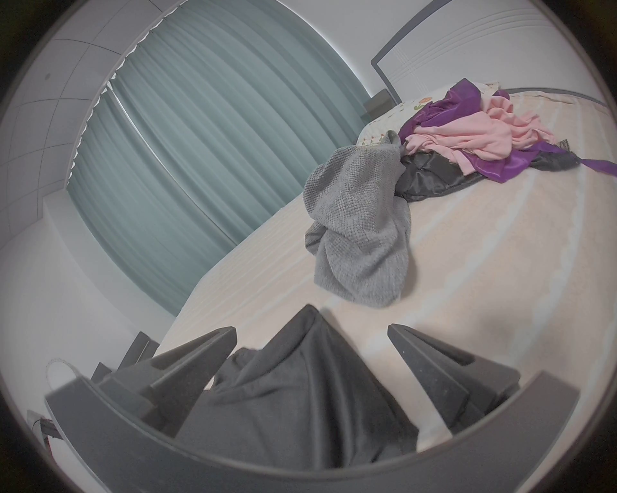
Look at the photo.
Is distance camera to point (202,180) smaller than 3000 mm?
Answer:
Yes
Which is further off, point (355,238) or point (174,290)?
Answer:
Point (174,290)
How far is point (295,111) from where the picture was taken? Roughly is fine.
Answer:
About 1055 mm
